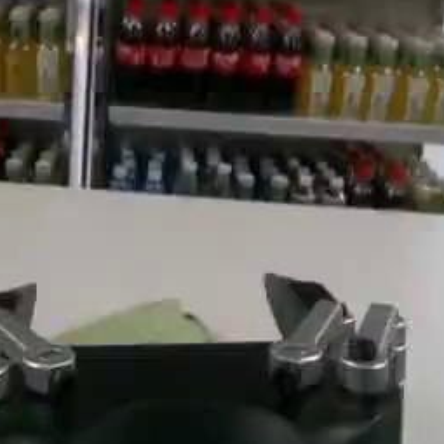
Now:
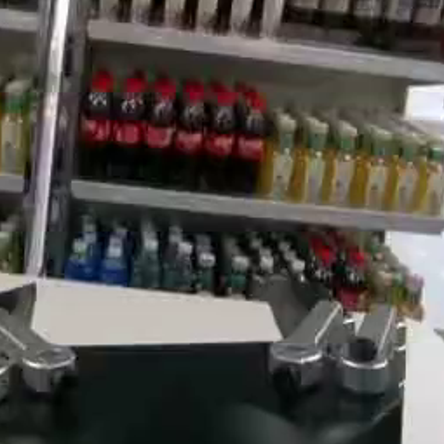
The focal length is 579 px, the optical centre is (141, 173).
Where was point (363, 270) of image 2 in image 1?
[402, 185]
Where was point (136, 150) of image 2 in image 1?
[173, 73]
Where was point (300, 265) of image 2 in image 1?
[339, 182]
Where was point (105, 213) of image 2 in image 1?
[143, 138]
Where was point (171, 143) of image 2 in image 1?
[208, 64]
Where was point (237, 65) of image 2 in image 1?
out of view
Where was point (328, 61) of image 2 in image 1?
out of view
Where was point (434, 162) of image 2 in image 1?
out of view
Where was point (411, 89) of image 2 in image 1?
out of view
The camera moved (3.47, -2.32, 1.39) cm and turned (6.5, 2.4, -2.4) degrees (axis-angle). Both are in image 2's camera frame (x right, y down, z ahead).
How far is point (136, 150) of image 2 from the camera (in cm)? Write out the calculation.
Same point in image 1: (173, 73)
Lens distortion: small
Corrected for the turn = (173, 73) rotated by (-6.5, -2.4, 2.4) degrees = (151, 141)
Disparity in x = 151 - 136 = 15 px
Pixels from centre = 151 - 141 = 10 px
Depth = (focal length · move right - pixels from centre · move ahead) / disparity = (579 · 3.47 - 10 · 1.39) / 15 = (2009.13 - 13.9) / 15 = 1995.23 / 15 = 133.0 cm
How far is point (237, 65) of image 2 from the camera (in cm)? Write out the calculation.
Same point in image 1: out of view, so can't triangulate
Depth by eye ≈ 159.5 cm
